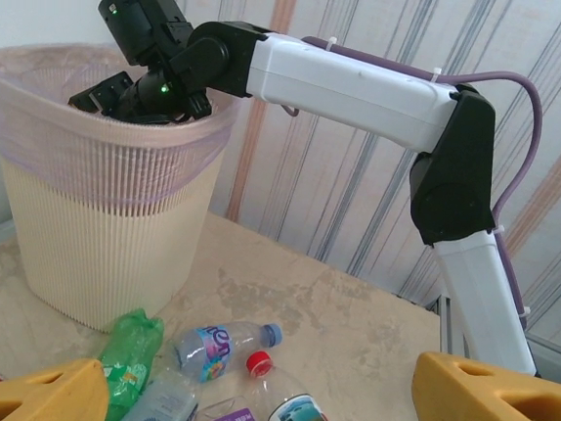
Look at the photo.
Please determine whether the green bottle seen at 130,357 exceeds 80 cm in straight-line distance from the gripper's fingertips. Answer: no
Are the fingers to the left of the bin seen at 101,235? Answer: no
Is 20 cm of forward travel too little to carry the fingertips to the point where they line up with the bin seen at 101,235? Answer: yes
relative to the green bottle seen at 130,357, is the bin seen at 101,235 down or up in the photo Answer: up
